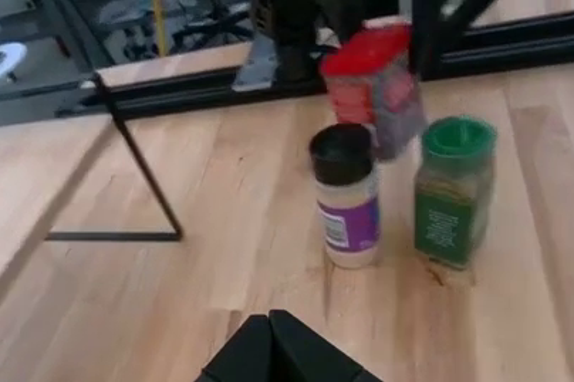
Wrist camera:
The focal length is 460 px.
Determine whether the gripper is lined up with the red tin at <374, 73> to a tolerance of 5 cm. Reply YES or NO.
NO
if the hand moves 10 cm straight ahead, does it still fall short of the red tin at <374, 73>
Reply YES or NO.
YES
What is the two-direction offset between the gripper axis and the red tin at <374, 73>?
right: 8.8 cm / up: 6.8 cm
